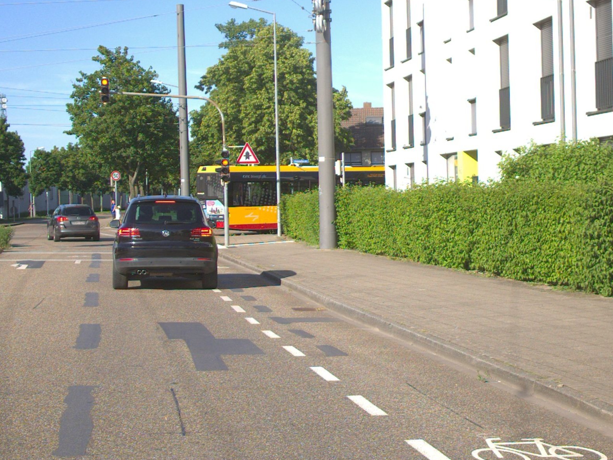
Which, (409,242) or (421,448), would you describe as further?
(409,242)

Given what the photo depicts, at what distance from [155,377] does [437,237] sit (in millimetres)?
16191

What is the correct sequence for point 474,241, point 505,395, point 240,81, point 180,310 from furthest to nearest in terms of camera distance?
1. point 240,81
2. point 474,241
3. point 180,310
4. point 505,395

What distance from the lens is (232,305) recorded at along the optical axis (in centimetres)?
1957

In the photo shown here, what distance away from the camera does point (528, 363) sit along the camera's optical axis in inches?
455

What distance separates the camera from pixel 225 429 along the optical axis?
896 cm

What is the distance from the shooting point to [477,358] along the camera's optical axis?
1246cm

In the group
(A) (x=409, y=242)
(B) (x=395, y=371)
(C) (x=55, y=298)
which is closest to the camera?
(B) (x=395, y=371)

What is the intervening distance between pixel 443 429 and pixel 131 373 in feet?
12.3

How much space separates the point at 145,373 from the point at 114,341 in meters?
2.50

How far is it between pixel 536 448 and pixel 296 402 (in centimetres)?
246

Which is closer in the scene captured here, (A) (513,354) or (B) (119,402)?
(B) (119,402)

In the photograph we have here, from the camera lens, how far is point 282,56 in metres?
76.6

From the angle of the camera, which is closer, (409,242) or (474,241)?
(474,241)

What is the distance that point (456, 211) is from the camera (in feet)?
83.3

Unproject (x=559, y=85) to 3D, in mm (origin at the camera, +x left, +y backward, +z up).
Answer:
(-5902, -31269, 3353)

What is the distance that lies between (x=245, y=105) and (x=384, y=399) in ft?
214

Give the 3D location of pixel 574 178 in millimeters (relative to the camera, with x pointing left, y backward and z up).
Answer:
(-4432, -22146, 848)

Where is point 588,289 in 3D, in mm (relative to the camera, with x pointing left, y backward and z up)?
(-3948, -18712, -828)

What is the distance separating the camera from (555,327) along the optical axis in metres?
14.2

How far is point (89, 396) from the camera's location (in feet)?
33.8

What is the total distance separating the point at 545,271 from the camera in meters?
20.9

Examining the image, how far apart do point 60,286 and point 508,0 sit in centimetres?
1618
